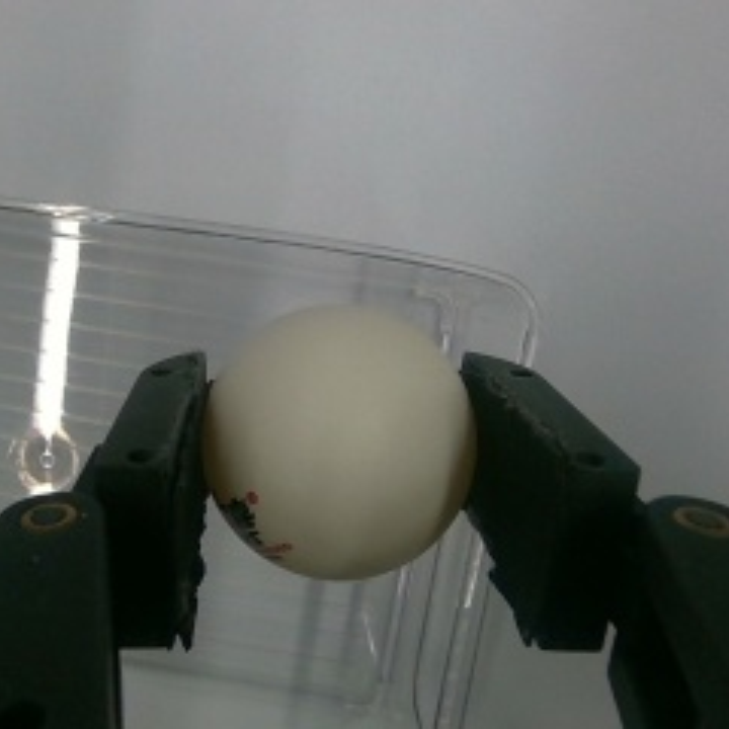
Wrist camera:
**Question:** Ignore everything else; how wide is the white ball?
(A) 2.0 inches
(B) 1.3 inches
**Answer:** B

